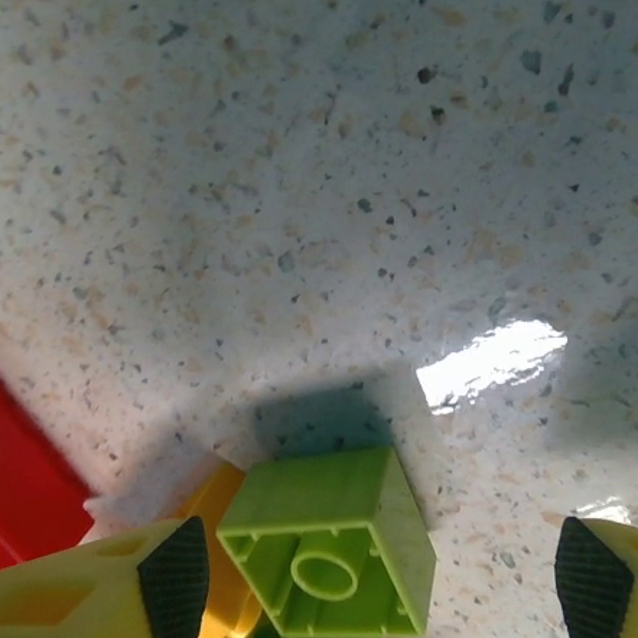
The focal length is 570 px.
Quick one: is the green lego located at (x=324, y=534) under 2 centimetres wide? no
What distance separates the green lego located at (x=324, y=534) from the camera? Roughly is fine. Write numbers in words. ten centimetres
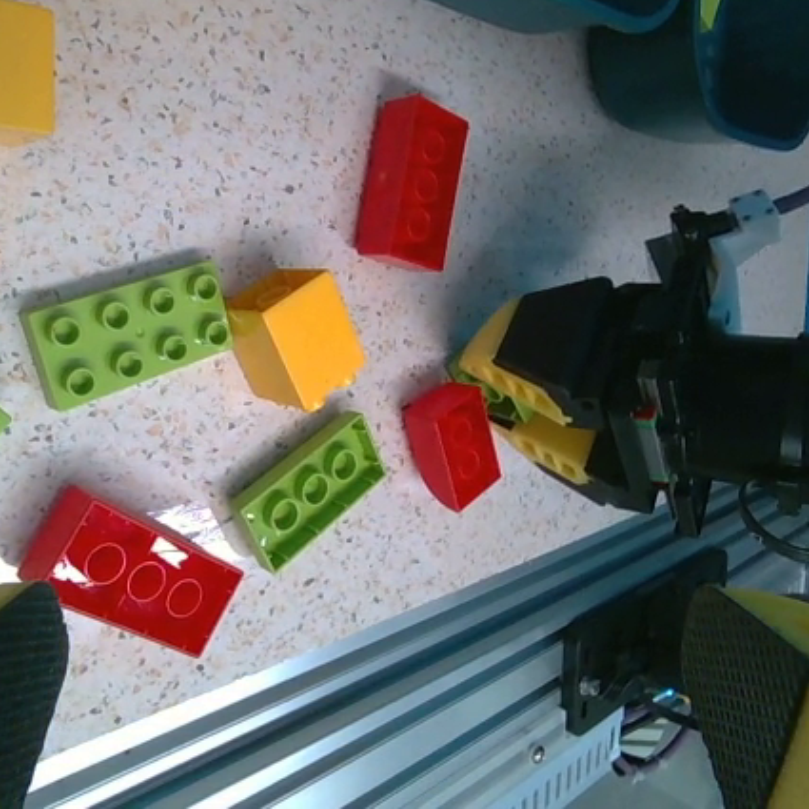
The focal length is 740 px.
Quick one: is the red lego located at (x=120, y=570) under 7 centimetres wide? yes
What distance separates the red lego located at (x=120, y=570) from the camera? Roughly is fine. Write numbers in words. twenty-three centimetres
